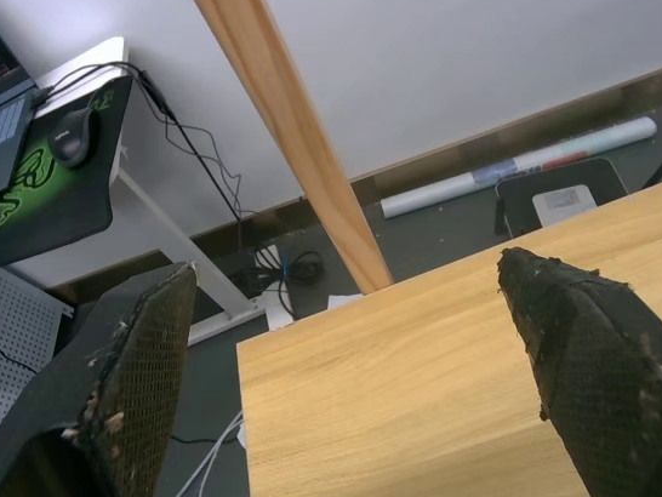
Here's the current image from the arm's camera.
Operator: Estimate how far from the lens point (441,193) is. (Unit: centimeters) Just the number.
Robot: 112.4
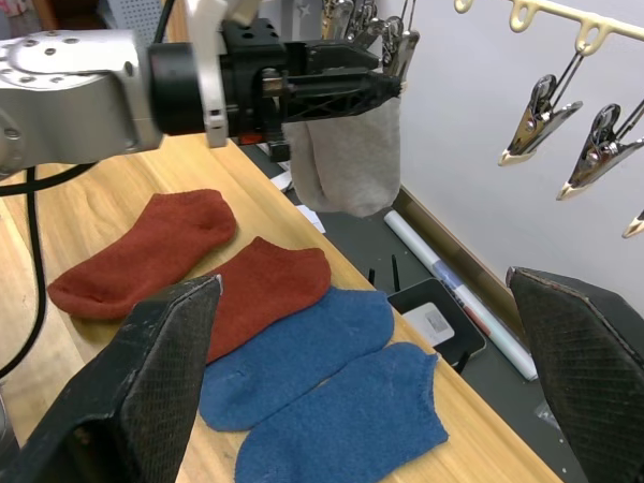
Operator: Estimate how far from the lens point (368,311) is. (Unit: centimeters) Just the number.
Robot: 36.5
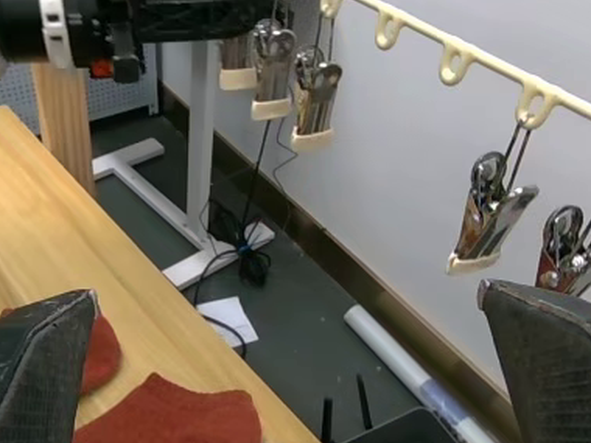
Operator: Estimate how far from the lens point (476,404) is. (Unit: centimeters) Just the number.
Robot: 118.0
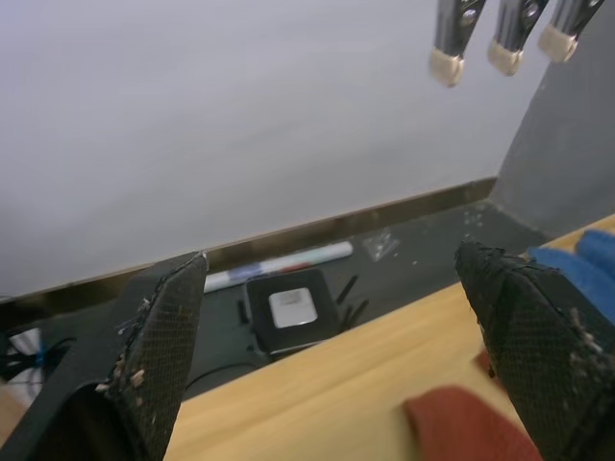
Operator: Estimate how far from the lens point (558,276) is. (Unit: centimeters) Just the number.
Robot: 7.5
